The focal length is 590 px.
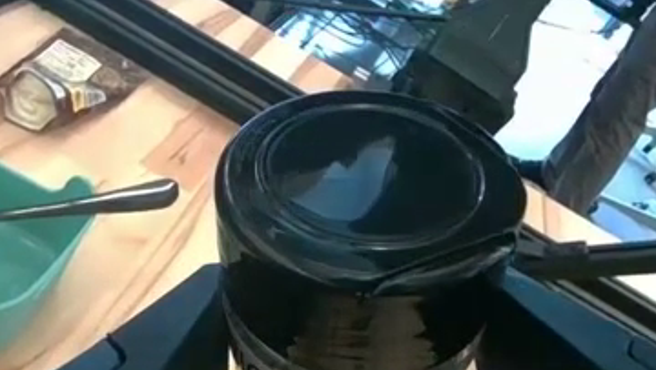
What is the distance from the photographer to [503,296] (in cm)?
9.2

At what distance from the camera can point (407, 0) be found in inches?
107.69

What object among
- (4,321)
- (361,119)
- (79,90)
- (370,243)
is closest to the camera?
(370,243)

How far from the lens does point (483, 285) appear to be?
0.08 metres

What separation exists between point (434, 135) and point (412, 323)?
0.103 feet

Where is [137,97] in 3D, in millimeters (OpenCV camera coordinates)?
(-157, -72, 480)

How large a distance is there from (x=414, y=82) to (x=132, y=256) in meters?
0.24

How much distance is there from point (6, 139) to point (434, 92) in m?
0.30

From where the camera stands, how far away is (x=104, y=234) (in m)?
0.37

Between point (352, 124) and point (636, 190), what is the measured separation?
10.408ft

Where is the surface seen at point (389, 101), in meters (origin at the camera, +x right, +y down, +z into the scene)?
(0.010, -0.014, 0.099)

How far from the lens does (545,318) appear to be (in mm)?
82

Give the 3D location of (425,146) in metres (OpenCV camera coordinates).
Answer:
(0.015, -0.006, 0.091)

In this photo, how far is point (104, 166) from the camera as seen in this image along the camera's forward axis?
409 mm

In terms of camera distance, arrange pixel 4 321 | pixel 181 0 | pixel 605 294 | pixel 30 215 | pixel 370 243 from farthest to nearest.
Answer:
1. pixel 181 0
2. pixel 605 294
3. pixel 30 215
4. pixel 4 321
5. pixel 370 243

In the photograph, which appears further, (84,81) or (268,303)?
(84,81)

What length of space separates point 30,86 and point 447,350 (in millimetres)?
393

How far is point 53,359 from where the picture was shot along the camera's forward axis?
0.30 metres

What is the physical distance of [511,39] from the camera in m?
0.43

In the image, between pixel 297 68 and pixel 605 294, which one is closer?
pixel 605 294

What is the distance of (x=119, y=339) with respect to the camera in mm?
72

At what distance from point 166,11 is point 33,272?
1.055 feet
